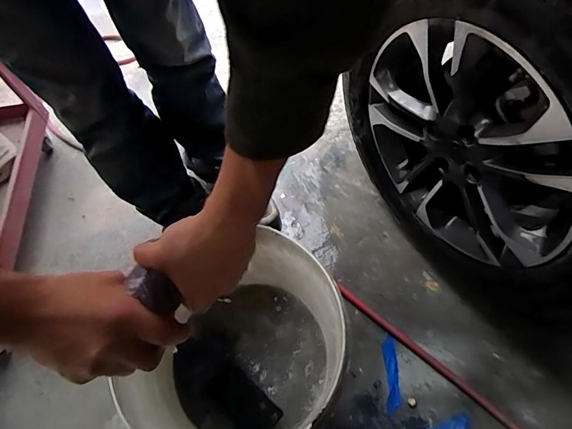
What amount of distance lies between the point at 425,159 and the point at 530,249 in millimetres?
229

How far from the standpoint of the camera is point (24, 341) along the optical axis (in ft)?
1.121

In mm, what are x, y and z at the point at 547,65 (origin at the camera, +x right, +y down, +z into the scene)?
(296, -169, 449)

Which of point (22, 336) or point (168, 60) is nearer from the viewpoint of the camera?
point (22, 336)

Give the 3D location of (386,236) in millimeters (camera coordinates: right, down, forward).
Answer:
(231, 50, 924)

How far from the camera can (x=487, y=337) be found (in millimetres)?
818

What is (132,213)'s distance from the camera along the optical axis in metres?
1.010

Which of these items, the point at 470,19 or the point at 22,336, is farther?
the point at 470,19

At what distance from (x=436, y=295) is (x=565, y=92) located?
0.520 meters

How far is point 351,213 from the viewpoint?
3.166 ft

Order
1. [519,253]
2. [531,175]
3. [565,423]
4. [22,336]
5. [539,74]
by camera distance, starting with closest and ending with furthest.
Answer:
[22,336] < [539,74] < [531,175] < [519,253] < [565,423]

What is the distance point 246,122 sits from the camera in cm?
24.7

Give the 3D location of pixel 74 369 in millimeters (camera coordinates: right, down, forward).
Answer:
(-170, 124, 324)

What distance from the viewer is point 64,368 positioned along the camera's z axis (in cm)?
32.3

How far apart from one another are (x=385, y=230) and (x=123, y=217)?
64.3 cm

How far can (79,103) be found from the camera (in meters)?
0.577

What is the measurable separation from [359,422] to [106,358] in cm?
58.8

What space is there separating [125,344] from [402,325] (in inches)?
25.69

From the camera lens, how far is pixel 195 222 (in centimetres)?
30.6

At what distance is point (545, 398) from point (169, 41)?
89.7 cm

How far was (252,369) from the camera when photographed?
691 mm

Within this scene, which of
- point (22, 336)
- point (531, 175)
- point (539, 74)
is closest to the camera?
point (22, 336)
